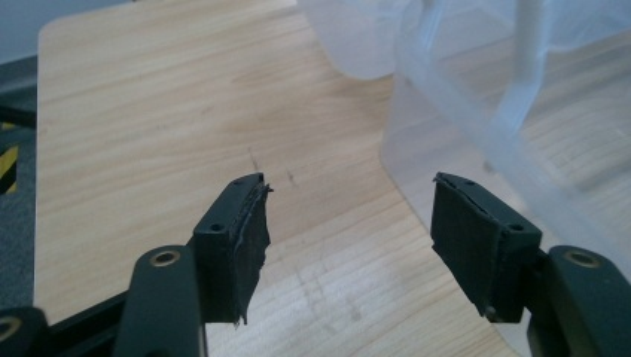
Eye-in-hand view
camera to the spot at pixel (488, 338) distance pls
(A) 8.5cm
(B) 17.4cm
Answer: (B) 17.4cm
What's the depth of the spot at pixel (67, 24) in this frame?
(A) 34.1cm
(B) 4.2cm
(C) 8.4cm
(D) 17.0cm
Answer: (A) 34.1cm
For the spot at pixel (261, 332) and the spot at pixel (173, 192), whose distance to the camera is larger?
(A) the spot at pixel (261, 332)
(B) the spot at pixel (173, 192)
Answer: (B) the spot at pixel (173, 192)
Out of the spot at pixel (363, 31) and the spot at pixel (372, 180), which one is the farther away?
(A) the spot at pixel (363, 31)
(B) the spot at pixel (372, 180)
Answer: (A) the spot at pixel (363, 31)
Camera distance of the spot at pixel (37, 217)?
(A) 11.4cm
(B) 6.0cm
(C) 21.8cm
Answer: (C) 21.8cm
